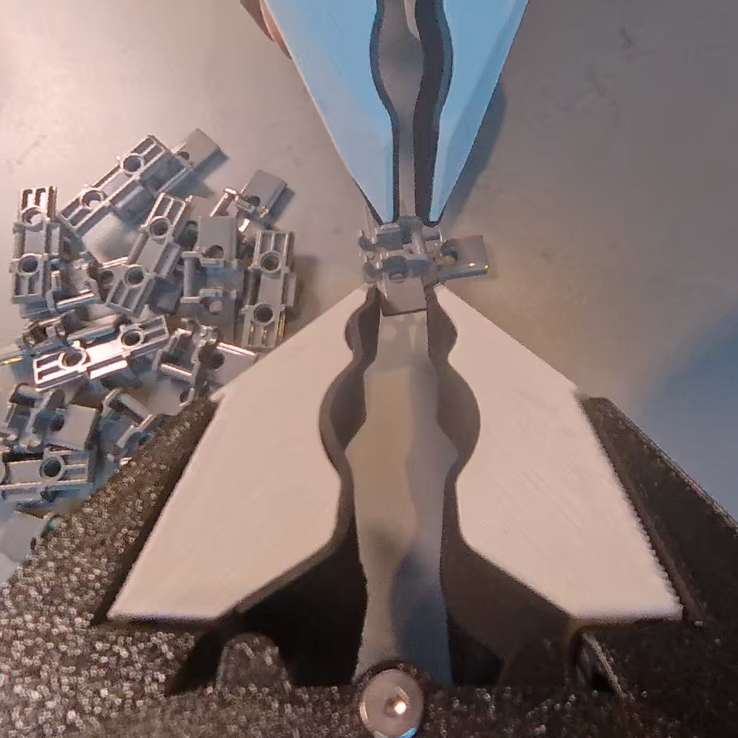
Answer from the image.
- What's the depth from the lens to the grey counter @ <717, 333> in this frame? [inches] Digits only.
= 6.2
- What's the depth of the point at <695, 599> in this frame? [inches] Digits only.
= 2.5
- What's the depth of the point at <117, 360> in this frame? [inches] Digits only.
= 6.4
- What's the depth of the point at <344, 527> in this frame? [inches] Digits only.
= 3.0
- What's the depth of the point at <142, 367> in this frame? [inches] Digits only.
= 6.7
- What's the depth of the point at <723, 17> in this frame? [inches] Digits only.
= 7.1
